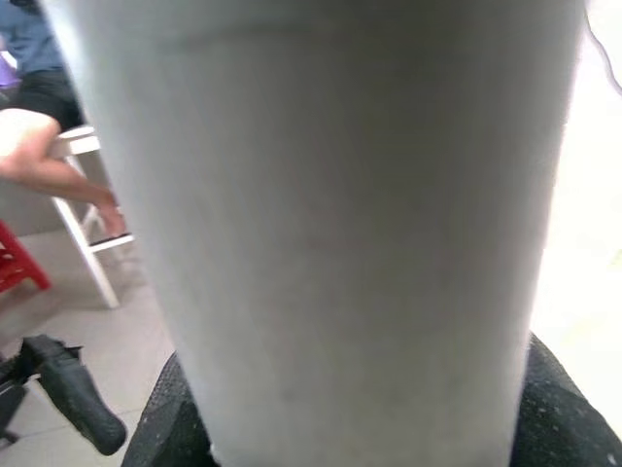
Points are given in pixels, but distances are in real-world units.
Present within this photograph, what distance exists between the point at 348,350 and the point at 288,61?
0.036m

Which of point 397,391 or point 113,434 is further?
point 113,434

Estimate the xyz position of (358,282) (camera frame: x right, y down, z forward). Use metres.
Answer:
(0.005, 0.007, 0.048)

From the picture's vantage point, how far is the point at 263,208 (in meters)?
0.046

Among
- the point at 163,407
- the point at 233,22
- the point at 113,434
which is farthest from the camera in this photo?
the point at 113,434

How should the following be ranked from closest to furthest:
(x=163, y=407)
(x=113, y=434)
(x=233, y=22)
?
(x=233, y=22), (x=163, y=407), (x=113, y=434)

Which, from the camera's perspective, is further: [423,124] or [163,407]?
[163,407]

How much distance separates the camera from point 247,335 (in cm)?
5.4

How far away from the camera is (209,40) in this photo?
40 mm

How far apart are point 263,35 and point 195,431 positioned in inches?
2.31

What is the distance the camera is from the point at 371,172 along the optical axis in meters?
0.044

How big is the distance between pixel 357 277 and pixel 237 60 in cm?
2.8

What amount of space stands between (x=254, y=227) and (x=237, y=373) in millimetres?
24

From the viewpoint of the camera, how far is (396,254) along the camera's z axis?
47 mm

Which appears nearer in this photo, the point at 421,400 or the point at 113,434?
the point at 421,400

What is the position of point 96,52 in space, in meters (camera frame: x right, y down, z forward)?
(-0.024, -0.020, 0.044)

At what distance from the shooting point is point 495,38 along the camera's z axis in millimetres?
40

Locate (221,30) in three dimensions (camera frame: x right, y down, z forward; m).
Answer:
(-0.010, -0.020, 0.040)

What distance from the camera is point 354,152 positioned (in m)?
0.043

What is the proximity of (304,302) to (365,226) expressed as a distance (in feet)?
0.042

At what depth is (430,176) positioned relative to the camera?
0.145ft

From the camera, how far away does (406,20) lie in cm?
3.9

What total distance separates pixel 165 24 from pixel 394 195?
0.098ft
